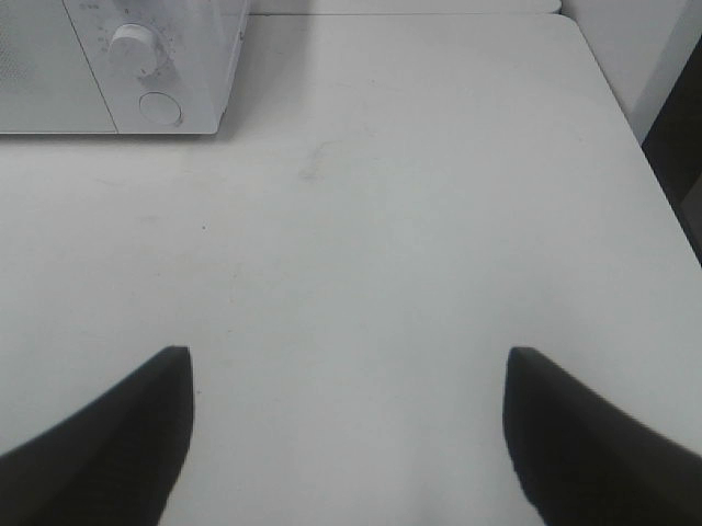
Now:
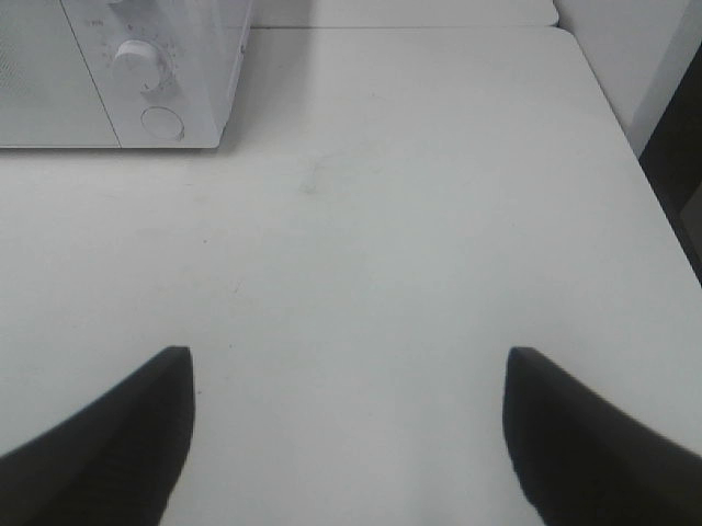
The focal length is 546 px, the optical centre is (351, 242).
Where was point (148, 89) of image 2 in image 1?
[145, 74]
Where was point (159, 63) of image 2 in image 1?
[156, 47]
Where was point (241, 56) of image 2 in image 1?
[240, 42]
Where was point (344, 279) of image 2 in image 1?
[344, 267]
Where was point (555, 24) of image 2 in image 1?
[557, 11]
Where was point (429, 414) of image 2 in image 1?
[428, 401]
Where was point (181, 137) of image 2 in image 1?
[179, 123]
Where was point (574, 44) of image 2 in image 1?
[576, 31]
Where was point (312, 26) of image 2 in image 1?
[311, 13]
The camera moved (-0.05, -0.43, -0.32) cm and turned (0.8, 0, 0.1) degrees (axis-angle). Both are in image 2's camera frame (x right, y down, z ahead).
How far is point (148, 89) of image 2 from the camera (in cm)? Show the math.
Match in image 1: (145, 74)
Lens distortion: small
With the camera's turn undone = (145, 74) rotated by (-0.8, 0, -0.1) degrees = (146, 83)
Shift in y = 83 - 89 = -6 px, too small to triangulate
Depth by eye ~ 44.9 cm
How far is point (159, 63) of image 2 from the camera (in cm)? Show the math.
Match in image 1: (156, 47)
Lens distortion: small
With the camera's turn undone = (156, 47) rotated by (-0.8, 0, -0.1) degrees = (157, 56)
Shift in y = 56 - 63 = -7 px, too small to triangulate
Depth by eye ~ 43.9 cm
